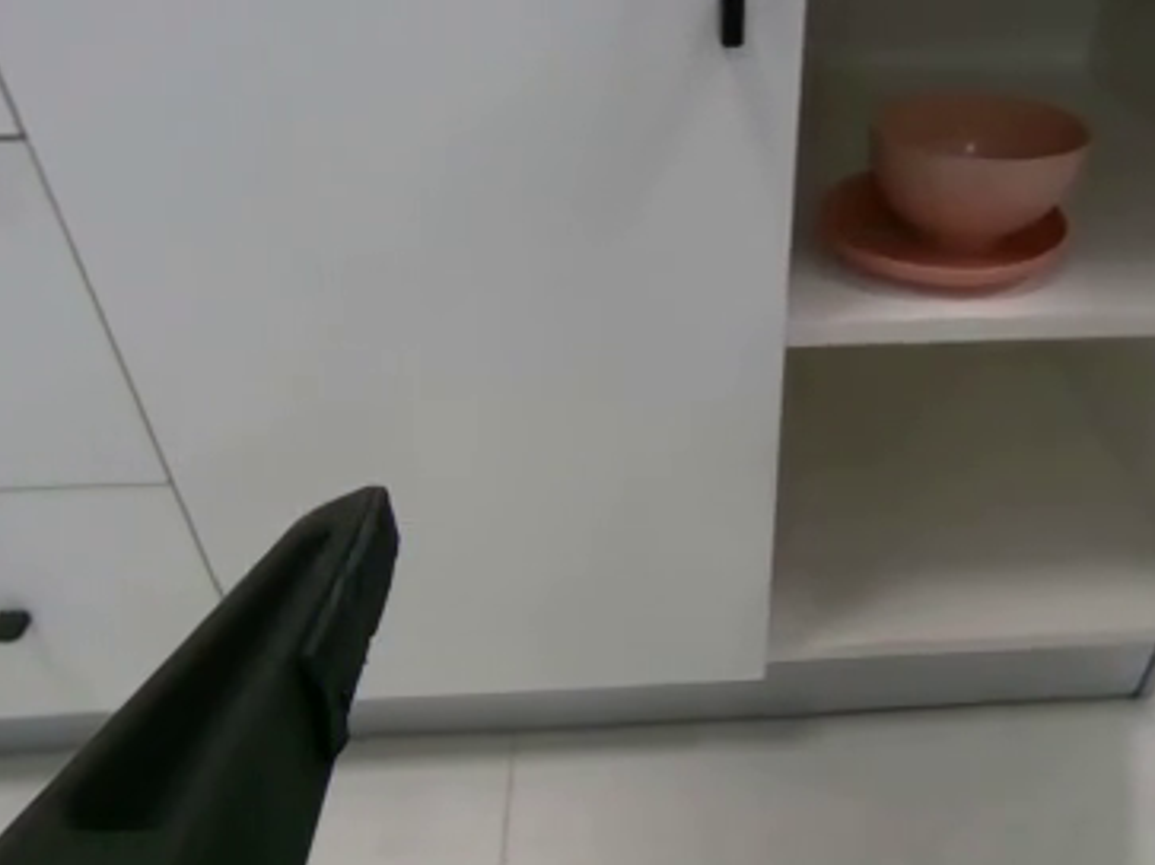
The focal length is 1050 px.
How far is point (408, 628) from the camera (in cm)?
73.3
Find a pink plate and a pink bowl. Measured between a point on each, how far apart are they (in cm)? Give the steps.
Pink plate: pixel (870, 236), depth ≈ 68.7 cm
Pink bowl: pixel (949, 166), depth ≈ 64.0 cm
Offset in the image plane ≈ 5.1 cm
Depth offset = 68.7 - 64.0 = 4.7 cm
Distance = sqrt(offset in the image plane^2 + depth offset^2) = sqrt(5.1^2 + 4.7^2) = 6.9 cm
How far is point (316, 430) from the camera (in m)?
0.63
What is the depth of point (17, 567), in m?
0.68
